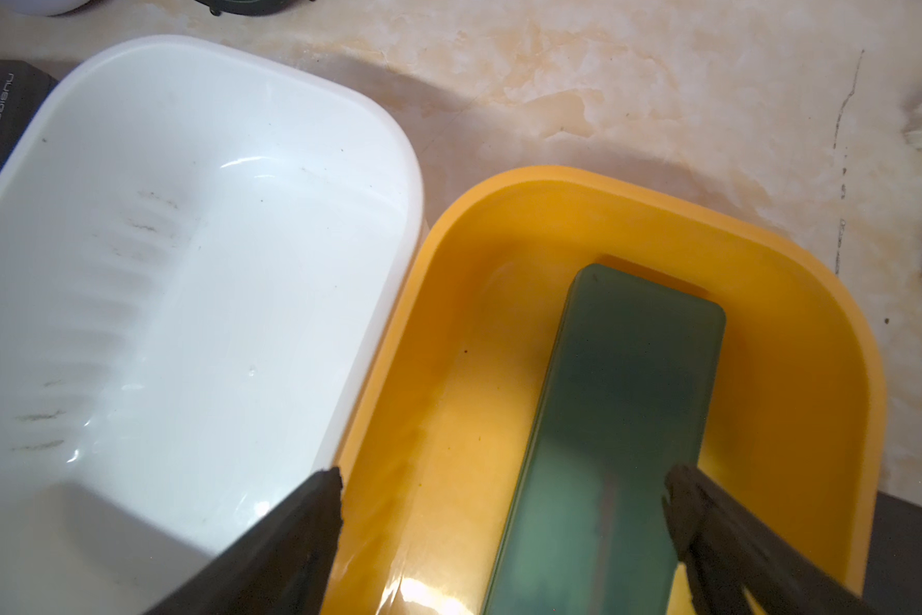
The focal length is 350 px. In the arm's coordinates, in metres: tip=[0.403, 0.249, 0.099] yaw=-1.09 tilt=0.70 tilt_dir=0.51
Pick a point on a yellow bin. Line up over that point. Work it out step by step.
Yellow bin: at (433, 447)
Where the gripper would land: (505, 449)
Gap right in the image ~ -0.036 m
Gap up in the image ~ 0.001 m
Image right, in the arm's axes = (cos(yaw), sin(yaw)) = (cos(-1.09), sin(-1.09)) = (0.462, -0.887)
Image up, in the arm's axes = (-sin(yaw), cos(yaw)) = (0.887, 0.462)
Move = gap right * image right + gap up * image up = -0.036 * (0.462, -0.887) + 0.001 * (0.887, 0.462) = (-0.016, 0.032) m
Target = tip + move = (0.403, 0.249) + (-0.016, 0.032) = (0.387, 0.281) m
Length of the move = sqrt((-0.016)**2 + 0.032**2) = 0.036 m
Lined up before the move (within 0.02 m)? 0.036 >= 0.02, so no
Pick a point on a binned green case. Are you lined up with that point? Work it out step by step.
Binned green case: at (585, 555)
Where the gripper would land: (505, 449)
Gap right in the image ~ 0.034 m
Gap up in the image ~ -0.035 m
Image right, in the arm's axes = (cos(yaw), sin(yaw)) = (cos(-1.09), sin(-1.09)) = (0.462, -0.887)
Image up, in the arm's axes = (-sin(yaw), cos(yaw)) = (0.887, 0.462)
Move = gap right * image right + gap up * image up = 0.034 * (0.462, -0.887) + (-0.035) * (0.887, 0.462) = (-0.015, -0.046) m
Target = tip + move = (0.403, 0.249) + (-0.015, -0.046) = (0.388, 0.203) m
Length of the move = sqrt((-0.015)**2 + (-0.046)**2) = 0.048 m
Lined up (within 0.02 m)? 0.048 >= 0.02, so no
